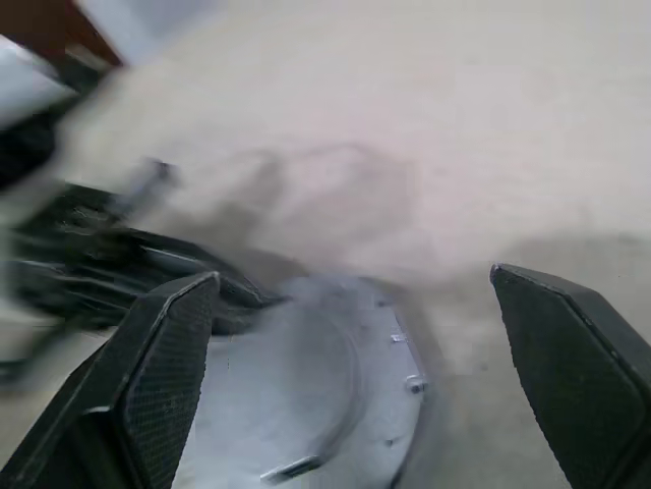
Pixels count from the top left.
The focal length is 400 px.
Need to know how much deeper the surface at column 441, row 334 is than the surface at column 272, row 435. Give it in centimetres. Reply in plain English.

That's about 2.5 centimeters.

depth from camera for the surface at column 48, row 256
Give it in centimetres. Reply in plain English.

I'd say 15.7 centimeters.

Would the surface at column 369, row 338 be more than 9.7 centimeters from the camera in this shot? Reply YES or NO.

YES

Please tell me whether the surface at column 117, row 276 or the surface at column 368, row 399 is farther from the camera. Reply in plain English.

The surface at column 117, row 276 is further away.

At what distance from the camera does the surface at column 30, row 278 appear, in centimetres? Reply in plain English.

16.7 centimeters.

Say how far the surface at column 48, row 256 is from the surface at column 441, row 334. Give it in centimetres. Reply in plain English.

Best guess: 15.9 centimeters.

